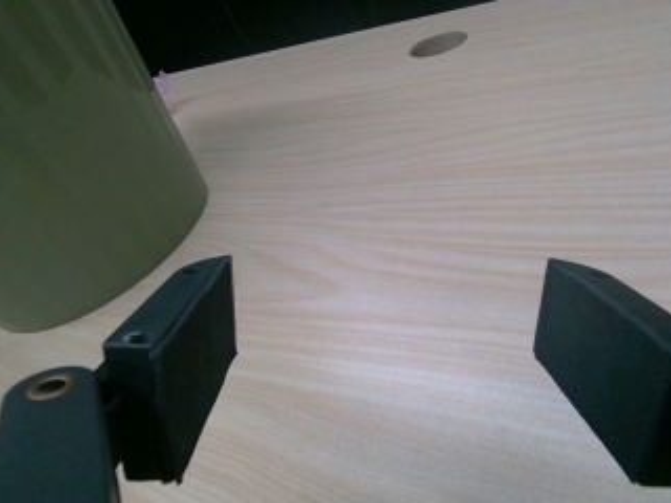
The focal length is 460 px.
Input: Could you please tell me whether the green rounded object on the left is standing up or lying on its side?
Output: Standing up
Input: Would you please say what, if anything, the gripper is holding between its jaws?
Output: Nothing
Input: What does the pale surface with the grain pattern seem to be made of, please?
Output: Wood or wood-look laminate
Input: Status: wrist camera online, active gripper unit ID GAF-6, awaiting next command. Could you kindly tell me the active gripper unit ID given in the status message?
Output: GAF-6
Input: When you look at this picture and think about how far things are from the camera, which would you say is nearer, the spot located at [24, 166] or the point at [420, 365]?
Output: point at [420, 365]
